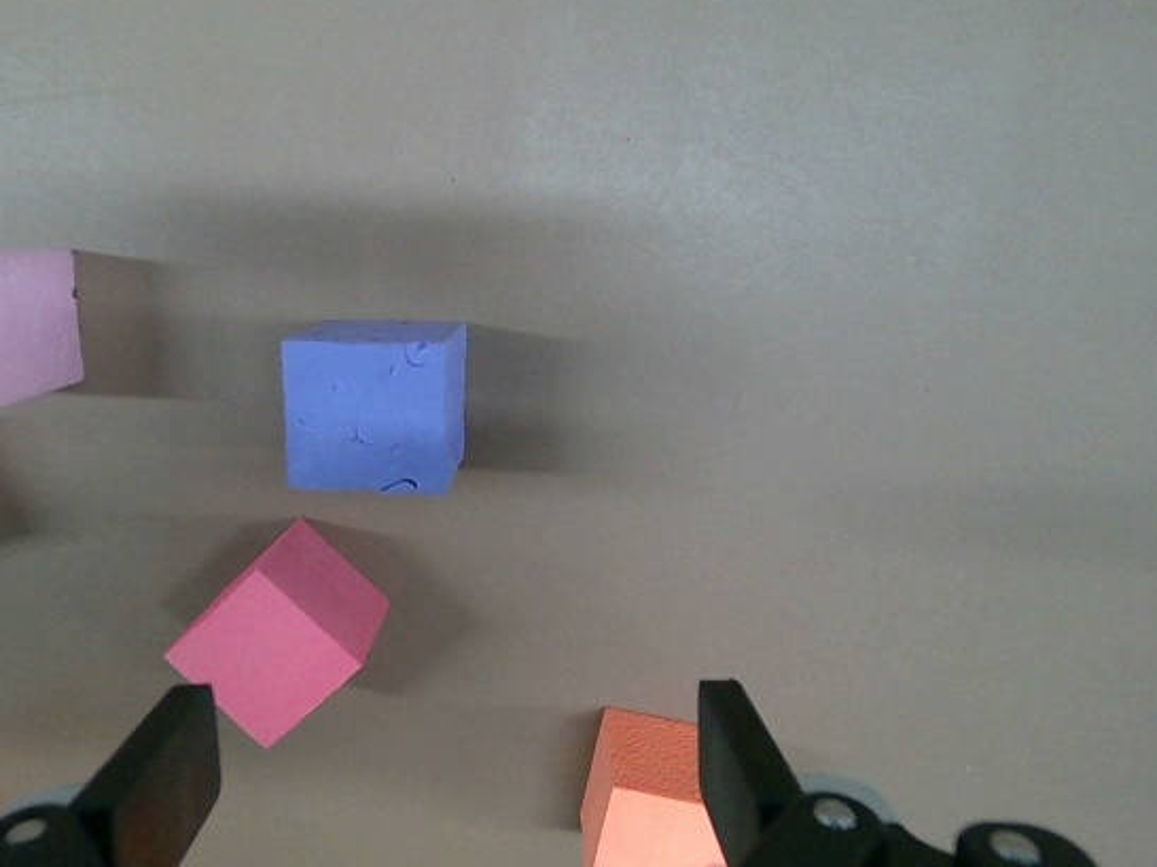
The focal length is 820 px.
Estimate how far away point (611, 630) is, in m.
0.386
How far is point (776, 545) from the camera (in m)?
0.373
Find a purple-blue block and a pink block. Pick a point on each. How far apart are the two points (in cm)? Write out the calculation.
Purple-blue block: at (374, 391), depth ≈ 30.7 cm
Pink block: at (289, 630), depth ≈ 33.0 cm
Offset across the image ≈ 10.4 cm
Depth offset = 33.0 − 30.7 = 2.3 cm
Distance = √(offset across the image² + depth offset²) = √(10.4² + 2.3²) = 10.7 cm
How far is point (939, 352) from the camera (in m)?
0.350
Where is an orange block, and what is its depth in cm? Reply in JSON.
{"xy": [651, 846], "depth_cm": 34.3}
